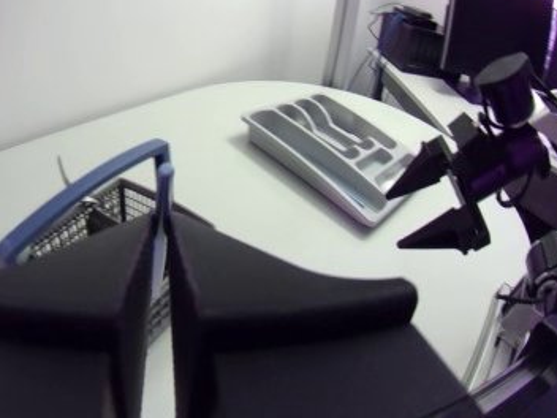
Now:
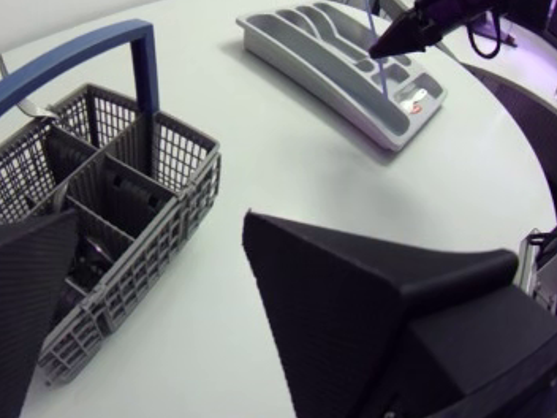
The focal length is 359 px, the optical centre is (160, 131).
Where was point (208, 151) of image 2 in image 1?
[209, 228]
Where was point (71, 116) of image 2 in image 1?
[107, 201]
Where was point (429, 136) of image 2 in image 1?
[405, 212]
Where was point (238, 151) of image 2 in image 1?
[236, 229]
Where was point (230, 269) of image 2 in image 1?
hidden
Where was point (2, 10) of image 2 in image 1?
[42, 100]
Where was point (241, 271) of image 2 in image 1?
hidden
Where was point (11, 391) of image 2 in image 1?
on the gripper
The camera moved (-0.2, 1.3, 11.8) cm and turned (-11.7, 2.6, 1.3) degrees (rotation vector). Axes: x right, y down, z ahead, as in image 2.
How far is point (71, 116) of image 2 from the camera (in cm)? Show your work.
In image 1: (107, 201)
Lens distortion: small
Without the rotation = (107, 201) rotated by (11.7, -2.6, -1.3) degrees = (92, 128)
Parallax in x = 92 - 71 = 21 px
Pixels from centre = 92 - 160 = -68 px
Depth = (focal length × move right - pixels from centre × move ahead) / parallax = (359 × (-0.2) - (-68) × 11.8) / 21 = (-71.8 - (-802.4)) / 21 = 730.6 / 21 = 34.8 cm
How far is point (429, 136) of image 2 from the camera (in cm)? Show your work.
In image 1: (405, 212)
Lens distortion: too large to triangulate
Depth by eye ≈ 47.9 cm
